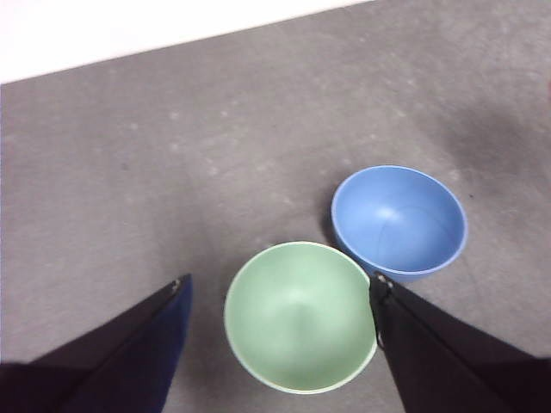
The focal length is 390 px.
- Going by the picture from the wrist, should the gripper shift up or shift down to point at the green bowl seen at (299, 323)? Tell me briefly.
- Down from the camera's view.
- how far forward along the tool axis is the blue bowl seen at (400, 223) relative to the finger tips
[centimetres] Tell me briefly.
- Around 35.3 centimeters forward.
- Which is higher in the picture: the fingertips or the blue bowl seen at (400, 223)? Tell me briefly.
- The blue bowl seen at (400, 223) is higher in the picture.
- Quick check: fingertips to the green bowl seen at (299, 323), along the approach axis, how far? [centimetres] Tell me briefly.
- Roughly 25.2 centimeters.
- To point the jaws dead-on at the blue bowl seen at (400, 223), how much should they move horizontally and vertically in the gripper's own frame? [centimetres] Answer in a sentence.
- The gripper should go 15.3 centimeters right and 12.5 centimeters down.
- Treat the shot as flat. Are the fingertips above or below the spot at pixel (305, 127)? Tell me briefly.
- In the shot, the fingertips are below the spot at pixel (305, 127).
